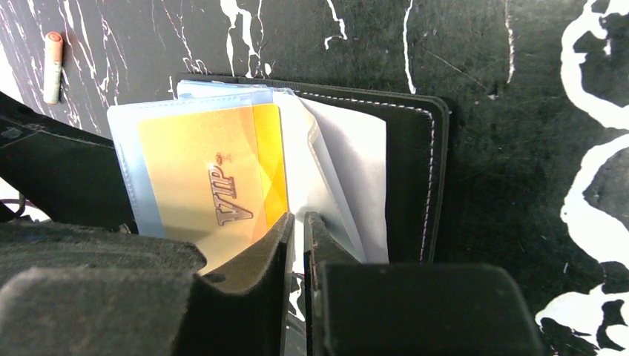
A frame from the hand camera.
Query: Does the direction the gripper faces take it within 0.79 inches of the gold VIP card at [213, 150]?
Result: no
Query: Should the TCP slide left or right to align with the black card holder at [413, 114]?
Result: right
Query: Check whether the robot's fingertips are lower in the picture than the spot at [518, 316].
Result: no
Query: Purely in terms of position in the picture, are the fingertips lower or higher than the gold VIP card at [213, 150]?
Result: lower
